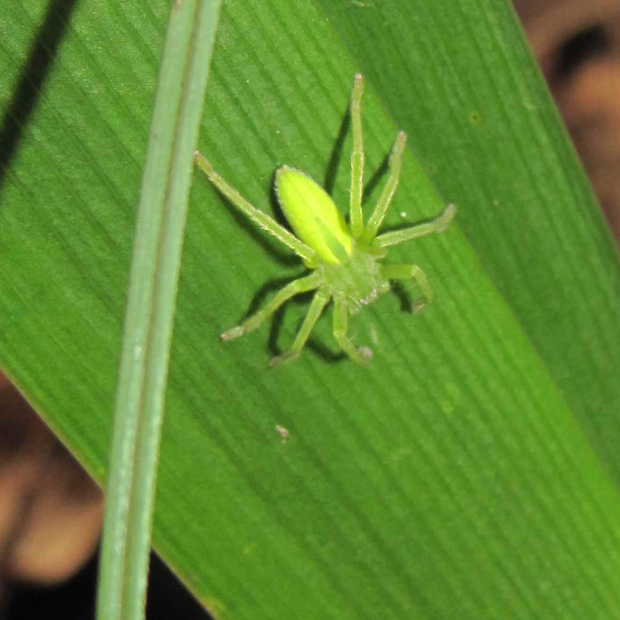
Distance from camera to the green spider: does it exceed 38mm? (yes/no)
Yes
Tell me if pixel <226, 293> is beyond 41mm from the camera. (yes/no)
Yes
Pixel <528, 589> is how far from the camera? (in mm)
The distance from the camera to pixel <528, 589> is 88mm.
What distance is pixel <379, 379> from the camera at? (in mm)
Pixel <379, 379> appears at a camera distance of 84mm.
How far is the green spider at <335, 242> to pixel <528, 589>? (in mm)
A straight line from the green spider at <335, 242> to pixel <528, 589> would be 28mm long.
